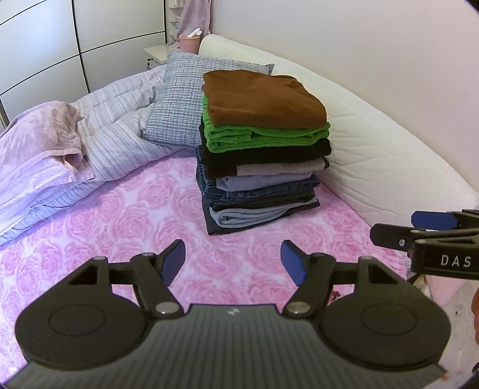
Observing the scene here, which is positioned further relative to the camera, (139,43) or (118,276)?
(139,43)

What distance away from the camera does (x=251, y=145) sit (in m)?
0.456

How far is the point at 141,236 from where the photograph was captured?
0.584m

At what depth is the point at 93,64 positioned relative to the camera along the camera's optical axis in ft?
4.393

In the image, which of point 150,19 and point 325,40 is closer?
point 325,40

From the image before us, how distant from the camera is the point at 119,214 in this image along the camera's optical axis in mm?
625

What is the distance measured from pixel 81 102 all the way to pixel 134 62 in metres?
0.959

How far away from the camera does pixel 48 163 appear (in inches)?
19.32

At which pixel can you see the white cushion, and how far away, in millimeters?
(374, 143), 530 millimeters

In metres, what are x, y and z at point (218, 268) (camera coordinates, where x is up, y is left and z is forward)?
(-0.192, 0.036, 0.530)

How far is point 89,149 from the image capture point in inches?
26.19

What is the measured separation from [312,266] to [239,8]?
1389mm

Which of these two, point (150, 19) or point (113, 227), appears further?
point (150, 19)

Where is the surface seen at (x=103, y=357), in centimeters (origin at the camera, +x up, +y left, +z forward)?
(-4.1, 3.2, 3.6)

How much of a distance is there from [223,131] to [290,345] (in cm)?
40.9

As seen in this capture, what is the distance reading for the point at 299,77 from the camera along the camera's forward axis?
2.319 feet

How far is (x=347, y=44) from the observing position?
608 mm

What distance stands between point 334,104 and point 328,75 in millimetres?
248
